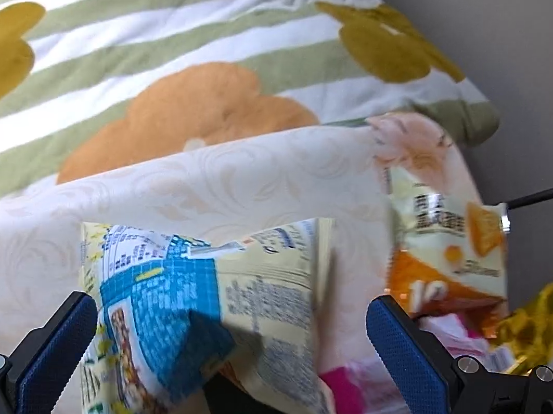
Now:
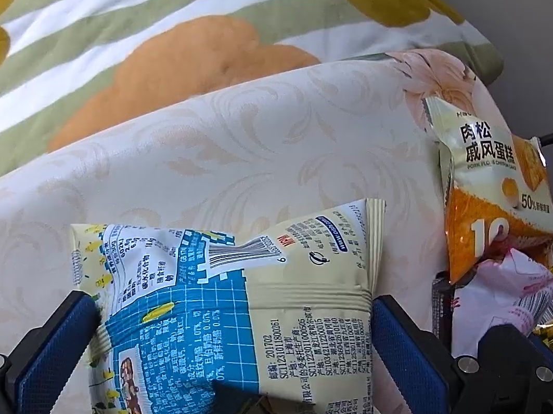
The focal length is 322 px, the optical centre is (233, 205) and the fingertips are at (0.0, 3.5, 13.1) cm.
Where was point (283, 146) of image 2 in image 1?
[253, 202]
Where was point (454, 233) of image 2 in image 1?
[396, 290]
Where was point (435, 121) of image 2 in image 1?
[395, 188]
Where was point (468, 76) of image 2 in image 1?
[444, 142]
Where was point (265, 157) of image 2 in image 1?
[236, 211]
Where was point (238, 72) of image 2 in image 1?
[237, 120]
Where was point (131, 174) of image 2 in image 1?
[127, 212]
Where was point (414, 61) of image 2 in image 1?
[391, 128]
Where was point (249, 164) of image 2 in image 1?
[222, 215]
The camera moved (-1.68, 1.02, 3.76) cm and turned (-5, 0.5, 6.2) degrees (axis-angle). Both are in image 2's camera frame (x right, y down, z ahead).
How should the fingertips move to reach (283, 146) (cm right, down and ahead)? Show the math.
Match in image 1: (253, 202)
Lens distortion: small
With the camera's turn undone = (253, 202) rotated by (5, -0.5, -6.2) degrees = (248, 172)
Parallax in x = 248 - 283 = -35 px
Pixels from centre = 248 - 233 = 15 px
Depth = (focal length * move right - pixels from centre * move ahead) / parallax = (322 * (-1.68) - 15 * 3.76) / (-35) = (-540.96 - 56.4) / (-35) = -597.36 / (-35) = 17.1 cm
Right of the camera = (x - centre x) * depth / focal length = (283 - 233) * 17.1 / 322 = 2.7 cm
Down from the camera = (y - centre y) * depth / focal length = (146 - 205) * 17.1 / 322 = -3.1 cm
From the fingertips = (right, down, depth) - fingertips = (2.7, -3.1, 17.1) - (0.0, 3.5, 13.1) = (2.7, -6.6, 4.0) cm
Between the fingers? no
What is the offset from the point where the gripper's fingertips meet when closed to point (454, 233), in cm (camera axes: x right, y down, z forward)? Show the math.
Match in image 1: (396, 290)
Lens distortion: too large to triangulate
Depth by eye: about 14.2 cm
Right of the camera: about 11.9 cm
Down from the camera: about 1.5 cm
From the fingertips = (right, down, depth) - fingertips = (11.9, 1.5, 14.2) - (0.0, 3.5, 13.1) = (11.9, -2.0, 1.1) cm
Between the fingers? no
